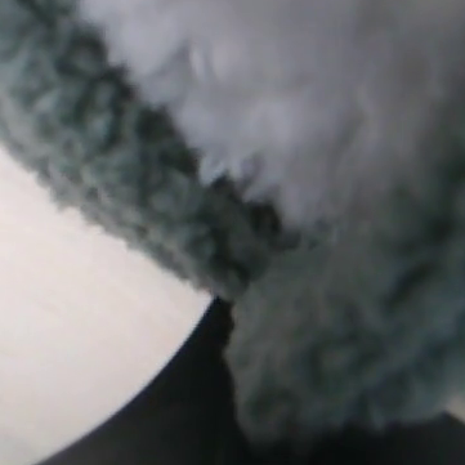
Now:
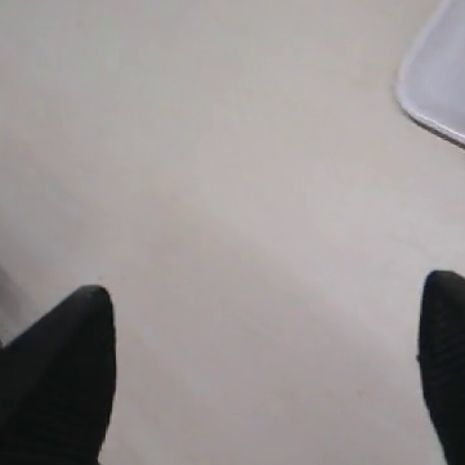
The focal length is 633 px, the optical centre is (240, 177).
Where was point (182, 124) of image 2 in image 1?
out of view
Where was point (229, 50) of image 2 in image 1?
out of view
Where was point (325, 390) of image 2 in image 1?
out of view
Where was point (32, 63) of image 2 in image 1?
out of view
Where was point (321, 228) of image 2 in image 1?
out of view
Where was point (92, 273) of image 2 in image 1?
out of view
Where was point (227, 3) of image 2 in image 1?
out of view
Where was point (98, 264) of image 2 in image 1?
out of view
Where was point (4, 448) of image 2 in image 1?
on the gripper
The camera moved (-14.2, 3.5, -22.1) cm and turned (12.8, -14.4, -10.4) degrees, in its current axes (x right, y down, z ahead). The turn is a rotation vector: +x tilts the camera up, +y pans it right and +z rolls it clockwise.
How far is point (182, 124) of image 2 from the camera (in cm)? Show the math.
Match in image 1: out of view, so can't triangulate
Estimated depth: about 48.6 cm
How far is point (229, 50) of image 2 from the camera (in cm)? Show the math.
Match in image 1: out of view, so can't triangulate
Estimated depth: about 48.8 cm
